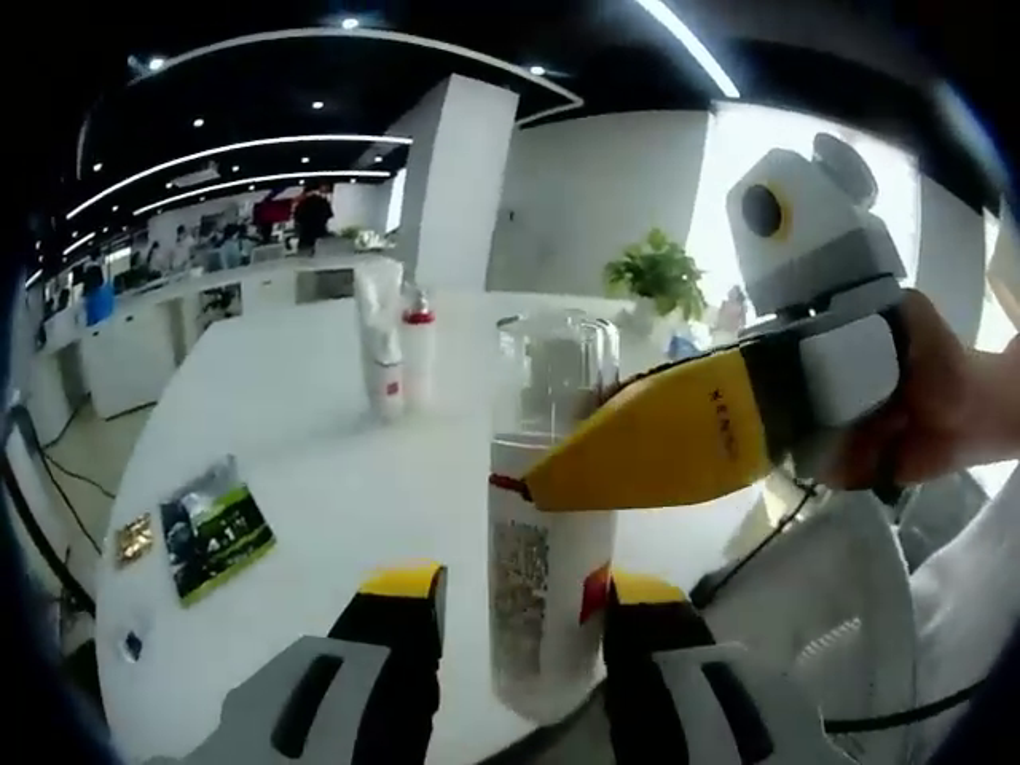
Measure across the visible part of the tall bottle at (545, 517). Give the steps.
Real size ≈ 2.9 cm
Opposite edges: (489, 516), (613, 519)
Size in pixels = √((613 − 489)² + (519 − 516)²) = 124 px
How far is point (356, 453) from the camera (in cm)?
33.4
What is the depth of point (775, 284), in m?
0.102
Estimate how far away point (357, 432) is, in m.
0.366
